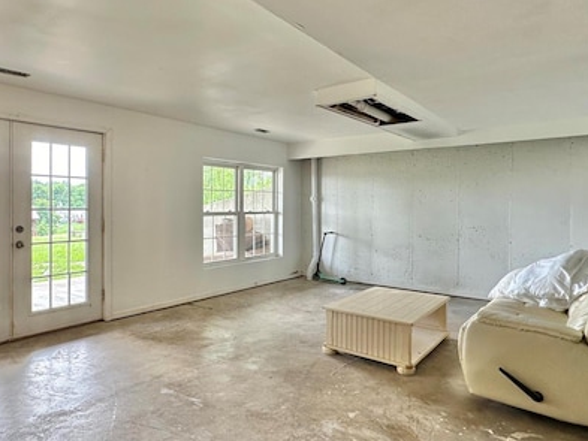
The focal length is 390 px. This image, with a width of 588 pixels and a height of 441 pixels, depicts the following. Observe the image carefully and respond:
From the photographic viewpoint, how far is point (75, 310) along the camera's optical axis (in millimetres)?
3864

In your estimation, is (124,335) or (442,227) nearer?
(124,335)

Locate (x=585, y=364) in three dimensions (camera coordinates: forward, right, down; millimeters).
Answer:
(2377, 1575, 787)

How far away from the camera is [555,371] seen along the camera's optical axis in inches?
95.9

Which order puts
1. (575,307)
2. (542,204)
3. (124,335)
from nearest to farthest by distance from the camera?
(575,307) < (124,335) < (542,204)

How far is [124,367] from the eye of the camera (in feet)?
9.68

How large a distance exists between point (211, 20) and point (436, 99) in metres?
2.25

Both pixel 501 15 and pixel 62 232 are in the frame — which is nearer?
pixel 501 15

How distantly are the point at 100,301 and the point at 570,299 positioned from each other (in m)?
4.38

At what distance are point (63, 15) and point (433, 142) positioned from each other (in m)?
4.68

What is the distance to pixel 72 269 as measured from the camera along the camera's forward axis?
151 inches

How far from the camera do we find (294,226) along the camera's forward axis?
7.00 m

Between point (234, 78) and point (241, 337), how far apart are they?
2405 millimetres

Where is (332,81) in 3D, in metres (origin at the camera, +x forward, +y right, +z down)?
(3.29, 0.29, -1.16)

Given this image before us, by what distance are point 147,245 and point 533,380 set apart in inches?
149

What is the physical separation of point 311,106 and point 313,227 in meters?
3.12

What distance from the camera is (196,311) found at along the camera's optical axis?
15.2ft

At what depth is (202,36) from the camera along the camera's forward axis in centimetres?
234

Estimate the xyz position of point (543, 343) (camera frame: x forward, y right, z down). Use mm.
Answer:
(2459, 1411, 704)

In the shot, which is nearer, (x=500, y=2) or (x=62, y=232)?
(x=500, y=2)

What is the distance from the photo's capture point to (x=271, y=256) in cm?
660

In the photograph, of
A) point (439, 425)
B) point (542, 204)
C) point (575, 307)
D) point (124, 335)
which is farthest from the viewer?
point (542, 204)

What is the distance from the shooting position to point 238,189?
5.95m
